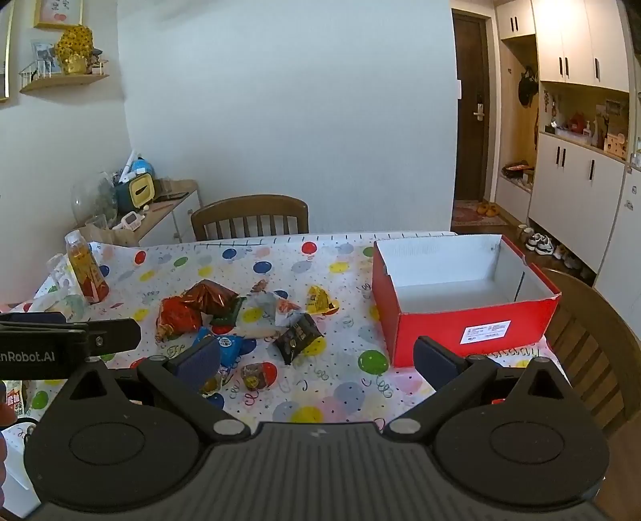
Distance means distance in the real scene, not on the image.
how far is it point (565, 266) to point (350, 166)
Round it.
Around 189 cm, point to point.

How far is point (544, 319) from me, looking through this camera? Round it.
It's about 36 cm away.

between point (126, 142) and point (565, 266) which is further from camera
It would be point (565, 266).

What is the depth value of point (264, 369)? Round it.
Somewhere near 42 cm.

